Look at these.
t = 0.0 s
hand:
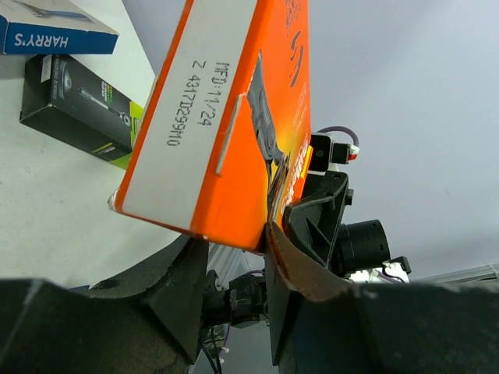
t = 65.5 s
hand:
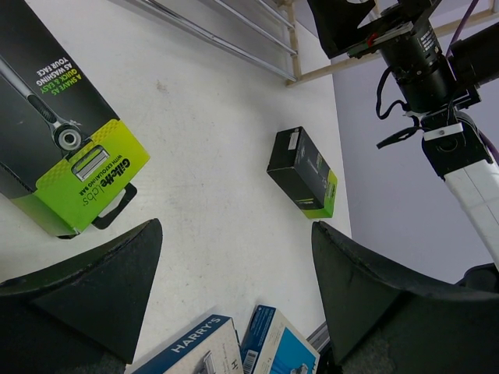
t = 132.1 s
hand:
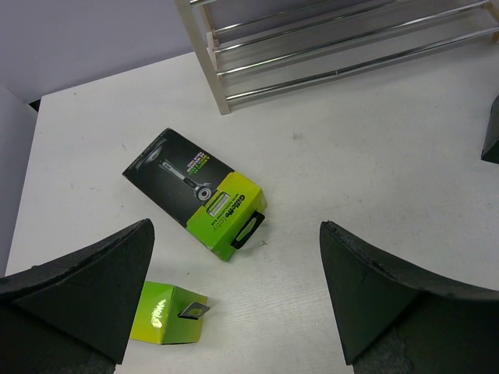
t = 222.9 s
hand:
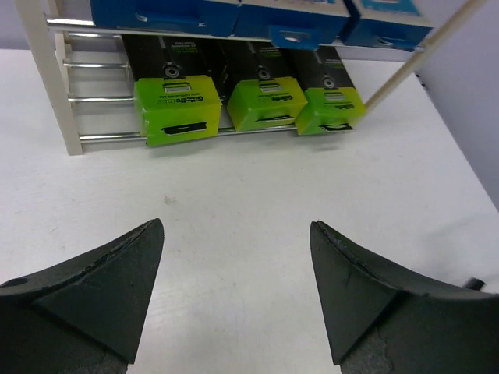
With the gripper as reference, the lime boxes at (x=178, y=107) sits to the left.
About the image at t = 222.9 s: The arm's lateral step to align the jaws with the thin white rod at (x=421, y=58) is 9 in to the right.
